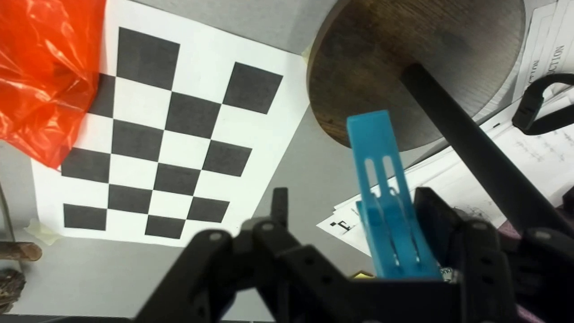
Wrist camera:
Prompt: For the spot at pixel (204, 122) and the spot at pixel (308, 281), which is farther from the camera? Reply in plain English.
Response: The spot at pixel (204, 122), I'd say.

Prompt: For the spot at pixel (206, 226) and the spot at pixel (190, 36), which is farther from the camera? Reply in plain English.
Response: The spot at pixel (206, 226), I'd say.

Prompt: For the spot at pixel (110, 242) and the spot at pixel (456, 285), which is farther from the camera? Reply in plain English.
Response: The spot at pixel (110, 242), I'd say.

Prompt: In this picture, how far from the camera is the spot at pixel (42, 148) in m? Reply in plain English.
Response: Its depth is about 0.262m.

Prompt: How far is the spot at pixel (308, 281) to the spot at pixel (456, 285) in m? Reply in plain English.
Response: They're about 0.042m apart.

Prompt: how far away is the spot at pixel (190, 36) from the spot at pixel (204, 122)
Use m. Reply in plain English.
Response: The distance is about 0.076m.

